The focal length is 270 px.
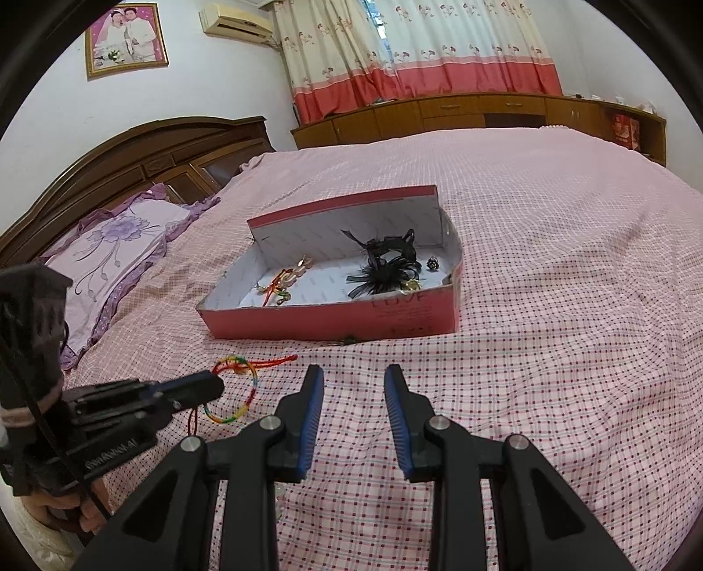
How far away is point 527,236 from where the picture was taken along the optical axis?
272 millimetres

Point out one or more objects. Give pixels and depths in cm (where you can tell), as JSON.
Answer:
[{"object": "dark wooden headboard", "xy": [145, 154], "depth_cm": 81.2}, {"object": "printed flower", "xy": [114, 246]}, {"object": "pink checked cotton bedspread", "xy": [549, 352], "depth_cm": 15.9}]

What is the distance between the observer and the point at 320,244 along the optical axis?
36.9cm

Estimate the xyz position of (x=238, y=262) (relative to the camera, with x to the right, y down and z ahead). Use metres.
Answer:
(-0.158, -0.060, 0.349)

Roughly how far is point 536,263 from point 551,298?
2.03 inches

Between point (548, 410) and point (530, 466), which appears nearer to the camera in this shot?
point (530, 466)

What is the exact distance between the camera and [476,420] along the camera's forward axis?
0.145 meters

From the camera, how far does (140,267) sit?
55.8 centimetres

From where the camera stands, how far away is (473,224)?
0.335 metres

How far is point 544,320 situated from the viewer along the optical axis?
0.180 m

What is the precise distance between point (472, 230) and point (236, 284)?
327 mm

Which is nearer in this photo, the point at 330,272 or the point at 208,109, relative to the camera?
the point at 330,272

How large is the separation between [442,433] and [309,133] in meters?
2.540

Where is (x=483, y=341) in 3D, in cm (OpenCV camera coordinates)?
(9.7, 2.7, 18.1)

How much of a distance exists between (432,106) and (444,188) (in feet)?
6.114

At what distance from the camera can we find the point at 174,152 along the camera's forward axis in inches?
38.04

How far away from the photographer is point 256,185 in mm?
933

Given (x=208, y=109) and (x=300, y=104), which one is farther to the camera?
(x=300, y=104)
